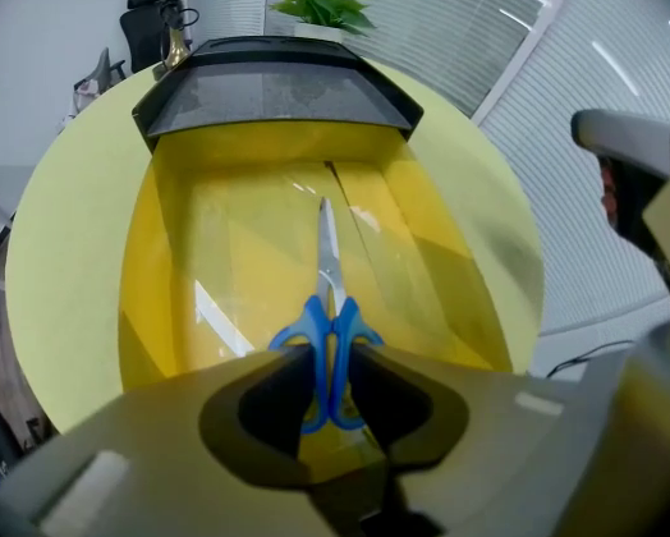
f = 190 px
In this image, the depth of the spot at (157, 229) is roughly 91 mm.
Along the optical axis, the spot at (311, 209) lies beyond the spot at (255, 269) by 24 mm.
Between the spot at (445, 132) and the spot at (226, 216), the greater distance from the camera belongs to the spot at (445, 132).
